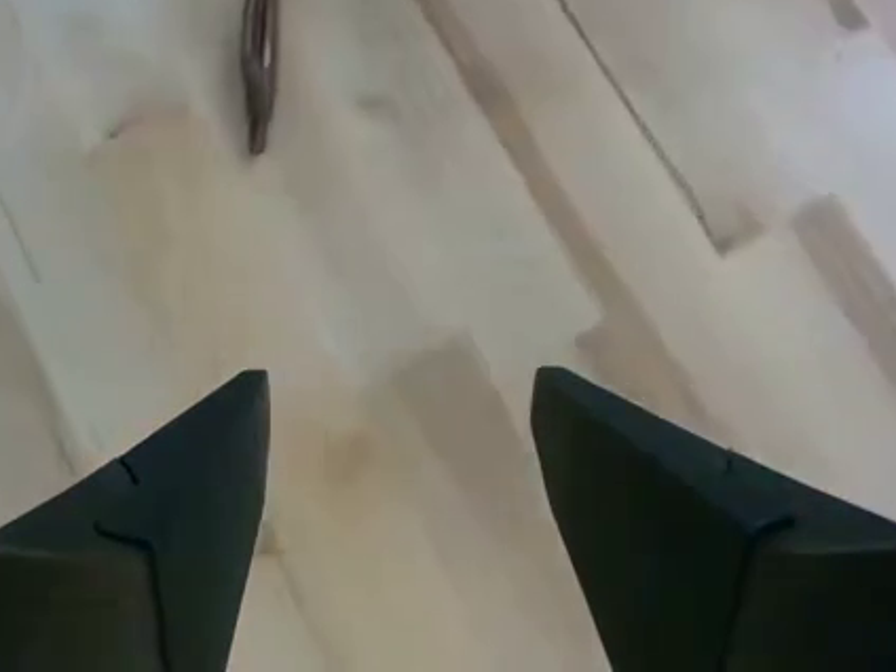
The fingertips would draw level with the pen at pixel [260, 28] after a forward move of 17.1 cm.
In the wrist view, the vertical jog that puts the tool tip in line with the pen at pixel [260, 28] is 5.7 cm up.
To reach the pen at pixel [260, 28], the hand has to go left.
